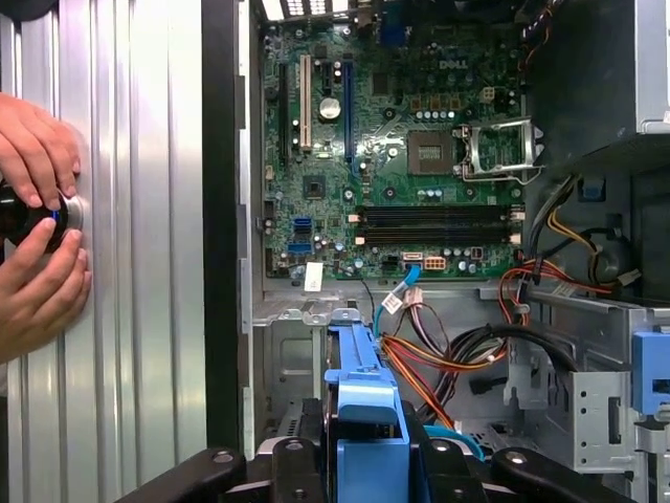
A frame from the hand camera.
### The surface at (41, 447) or the blue carrier at (363, 402), farther from camera? Tell me briefly.
Farther: the surface at (41, 447)

### how far away is the surface at (321, 459) from the surface at (83, 199)
Answer in a sentence.
The distance is about 16.2 inches.

### how far behind the surface at (577, 308), depth-wise, is the surface at (197, 259)? Answer in a sentence.
It's 4.6 inches deeper.

